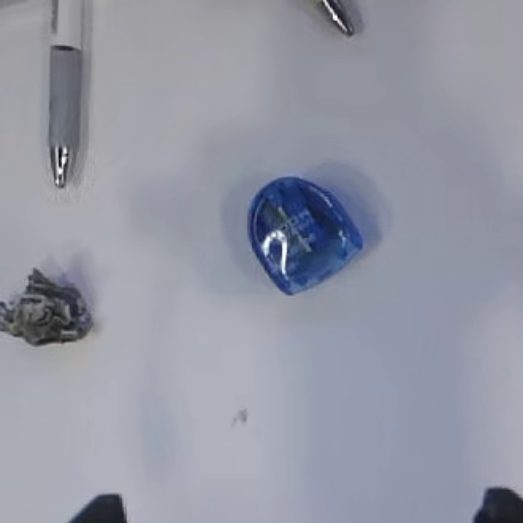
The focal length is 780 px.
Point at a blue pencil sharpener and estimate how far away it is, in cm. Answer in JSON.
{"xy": [305, 236], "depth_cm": 28.5}
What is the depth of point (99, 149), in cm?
32.2
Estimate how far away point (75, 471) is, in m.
0.335
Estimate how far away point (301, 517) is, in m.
0.311
